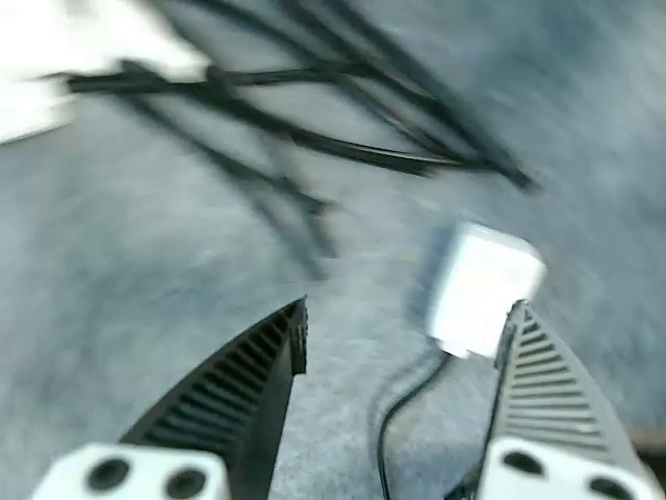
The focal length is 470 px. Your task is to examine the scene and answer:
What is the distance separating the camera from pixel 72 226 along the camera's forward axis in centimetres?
25.7

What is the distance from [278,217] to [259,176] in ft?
0.070

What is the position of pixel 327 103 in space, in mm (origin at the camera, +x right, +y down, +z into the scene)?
(-3, -66, 209)

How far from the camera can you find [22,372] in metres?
0.312

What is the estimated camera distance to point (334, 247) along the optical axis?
22.9cm

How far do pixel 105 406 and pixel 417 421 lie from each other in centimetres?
19.9

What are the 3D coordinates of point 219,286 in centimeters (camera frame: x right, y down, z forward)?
(-6.1, 1.8, 24.9)

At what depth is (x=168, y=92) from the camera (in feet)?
0.737

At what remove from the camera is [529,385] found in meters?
0.094

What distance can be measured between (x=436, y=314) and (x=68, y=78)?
0.216 meters

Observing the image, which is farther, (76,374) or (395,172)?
(76,374)

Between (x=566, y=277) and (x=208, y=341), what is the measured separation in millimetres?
185

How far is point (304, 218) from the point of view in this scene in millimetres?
227

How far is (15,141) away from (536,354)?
0.269 m

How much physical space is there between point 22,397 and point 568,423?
35.2 centimetres

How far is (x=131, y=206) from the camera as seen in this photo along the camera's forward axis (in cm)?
24.5

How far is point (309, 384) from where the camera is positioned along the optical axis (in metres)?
0.257

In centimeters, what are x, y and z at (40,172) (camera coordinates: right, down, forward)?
(-15.6, -4.3, 25.1)

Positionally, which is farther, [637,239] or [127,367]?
[127,367]

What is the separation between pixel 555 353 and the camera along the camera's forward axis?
0.337ft

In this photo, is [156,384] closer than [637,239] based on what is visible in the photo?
No
